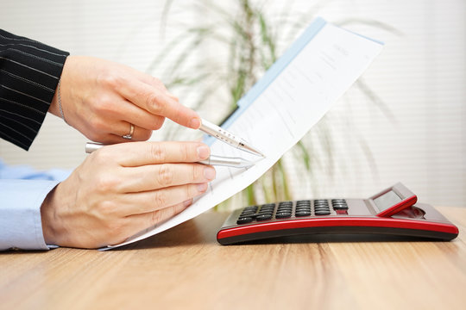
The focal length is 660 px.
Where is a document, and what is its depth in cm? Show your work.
Position in the image: (283, 108)
Endpoints: (110, 248), (355, 34)
Span in pixels = sqrt((355 - 110)**2 + (248 - 34)**2) = 325 px
True span ~ 28.0 cm
Distance from the camera = focal length * true span / span in pixels = 660 * 28.0 / 325 = 56.9 cm
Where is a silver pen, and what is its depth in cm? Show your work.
Position in the image: (206, 161)
Endpoints: (85, 145), (253, 164)
Span in pixels = sqrt((253 - 85)**2 + (164 - 145)**2) = 169 px
True span ~ 13.5 cm
Distance from the camera = focal length * true span / span in pixels = 660 * 13.5 / 169 = 52.7 cm
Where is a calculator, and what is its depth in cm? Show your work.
Position in the image: (339, 219)
Endpoints: (222, 226), (455, 226)
Span in pixels = 455 - 222 = 233 px
True span ~ 18.0 cm
Distance from the camera = focal length * true span / span in pixels = 660 * 18.0 / 233 = 51.0 cm
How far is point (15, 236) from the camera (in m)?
0.529
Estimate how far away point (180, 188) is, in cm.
52.9
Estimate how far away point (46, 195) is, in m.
0.545
